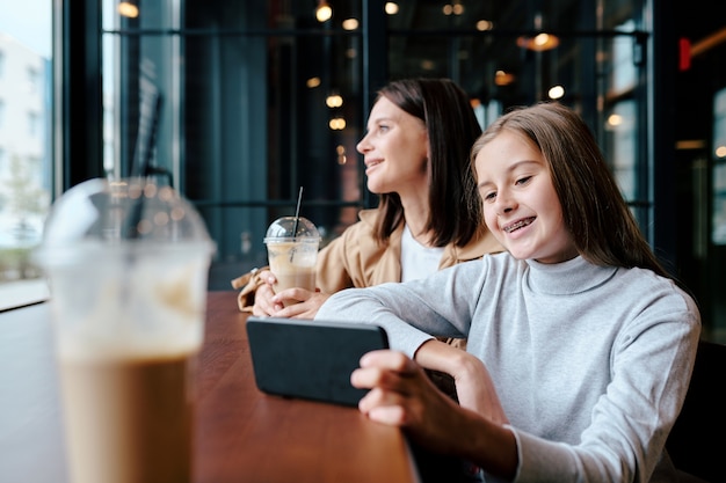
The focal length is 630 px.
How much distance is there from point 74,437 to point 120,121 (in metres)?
3.64

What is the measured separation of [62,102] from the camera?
274 centimetres

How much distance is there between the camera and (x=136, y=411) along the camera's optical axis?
423 millimetres

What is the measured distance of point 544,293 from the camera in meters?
1.20

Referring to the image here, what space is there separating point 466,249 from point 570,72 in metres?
3.41

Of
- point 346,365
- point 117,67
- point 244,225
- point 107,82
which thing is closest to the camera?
point 346,365

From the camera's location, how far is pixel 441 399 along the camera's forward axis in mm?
667

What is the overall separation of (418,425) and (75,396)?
34cm

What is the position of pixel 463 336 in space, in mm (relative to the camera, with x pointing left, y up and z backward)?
(-227, -215, -1418)

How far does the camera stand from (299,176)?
4.62 meters

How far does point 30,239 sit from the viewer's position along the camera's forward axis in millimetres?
1862

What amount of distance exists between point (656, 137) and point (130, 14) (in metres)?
3.17

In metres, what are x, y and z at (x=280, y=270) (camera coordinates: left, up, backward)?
(0.21, -0.07, -1.59)

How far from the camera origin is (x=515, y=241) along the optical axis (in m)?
1.19

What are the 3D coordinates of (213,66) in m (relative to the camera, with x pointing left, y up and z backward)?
(1.12, 1.32, -4.71)

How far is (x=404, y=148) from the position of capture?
1.94 metres

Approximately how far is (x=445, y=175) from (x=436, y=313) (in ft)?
2.34

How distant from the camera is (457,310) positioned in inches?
51.6

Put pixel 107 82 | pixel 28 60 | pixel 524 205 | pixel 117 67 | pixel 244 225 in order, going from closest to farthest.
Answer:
pixel 524 205
pixel 28 60
pixel 107 82
pixel 117 67
pixel 244 225

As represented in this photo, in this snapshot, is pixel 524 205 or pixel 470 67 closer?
pixel 524 205

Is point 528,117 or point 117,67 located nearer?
point 528,117

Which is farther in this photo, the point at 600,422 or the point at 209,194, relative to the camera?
the point at 209,194

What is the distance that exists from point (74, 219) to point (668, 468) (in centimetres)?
104
